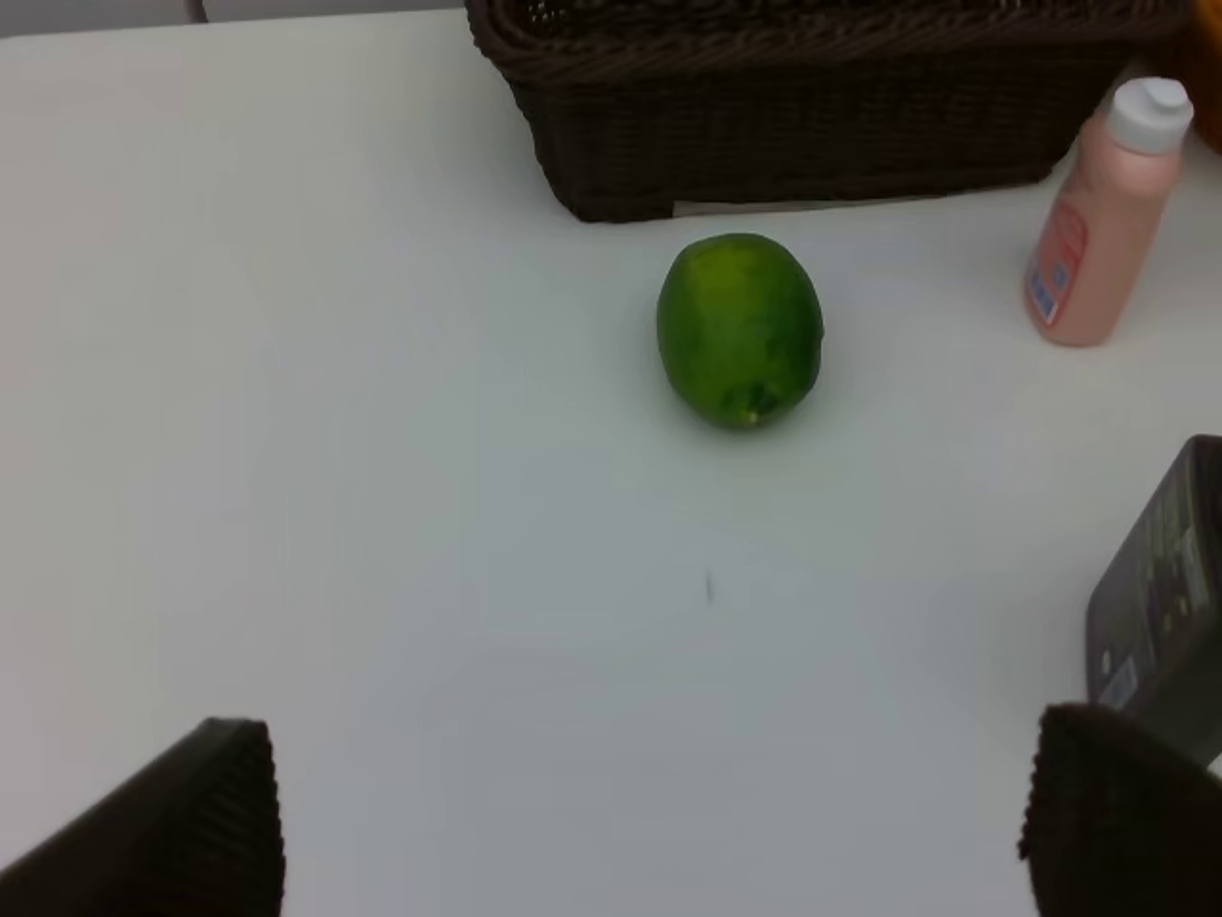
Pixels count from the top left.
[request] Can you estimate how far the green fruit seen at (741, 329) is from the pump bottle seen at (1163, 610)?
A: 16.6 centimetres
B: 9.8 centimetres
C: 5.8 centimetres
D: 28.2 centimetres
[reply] A
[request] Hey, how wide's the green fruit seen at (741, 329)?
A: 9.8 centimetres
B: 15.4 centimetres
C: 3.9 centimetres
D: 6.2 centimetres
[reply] D
